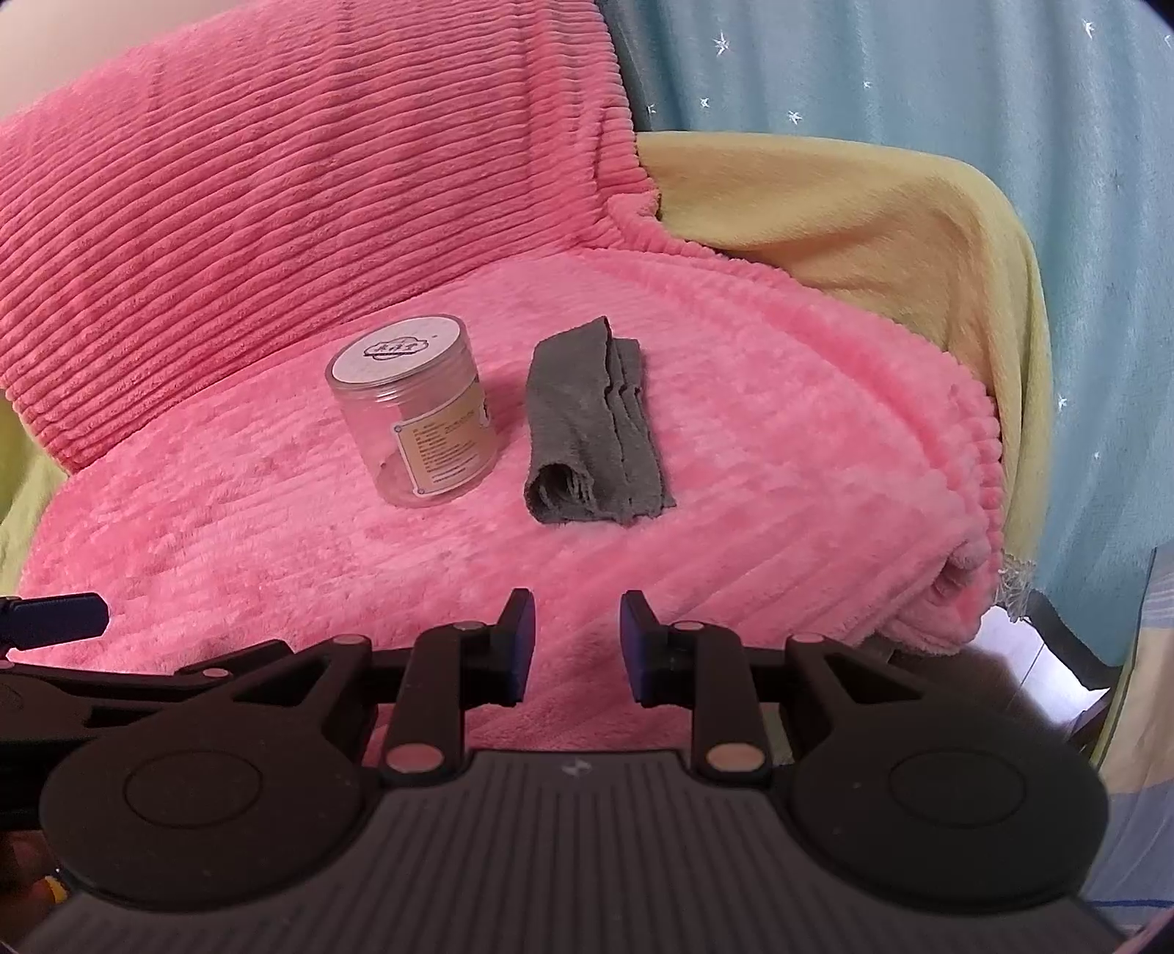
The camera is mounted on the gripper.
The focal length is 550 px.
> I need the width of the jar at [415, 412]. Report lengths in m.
0.079 meters
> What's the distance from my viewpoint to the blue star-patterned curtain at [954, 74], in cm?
34.2 centimeters
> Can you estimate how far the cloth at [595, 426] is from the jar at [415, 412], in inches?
3.8 inches
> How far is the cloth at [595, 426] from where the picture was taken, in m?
0.292 meters
